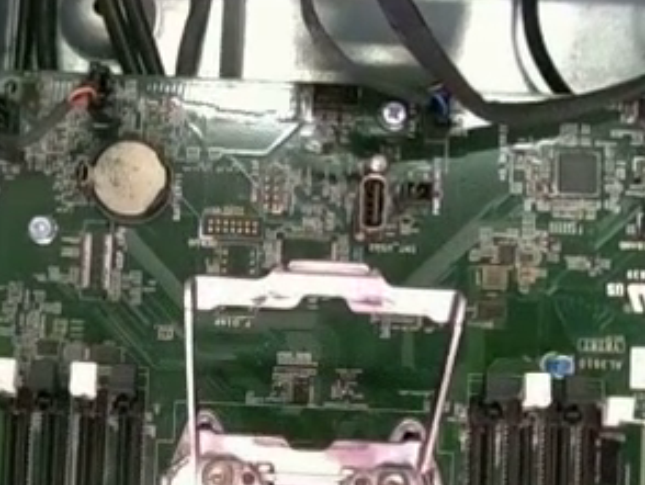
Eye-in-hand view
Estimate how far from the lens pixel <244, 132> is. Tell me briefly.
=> The scene depth at pixel <244, 132> is 24.3 centimetres.
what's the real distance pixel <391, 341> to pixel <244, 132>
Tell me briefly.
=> The Euclidean distance from pixel <391, 341> to pixel <244, 132> measures 7.0 centimetres.
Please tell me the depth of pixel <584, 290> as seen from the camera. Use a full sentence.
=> Seen from the camera, pixel <584, 290> lies at a depth of 24.2 centimetres.
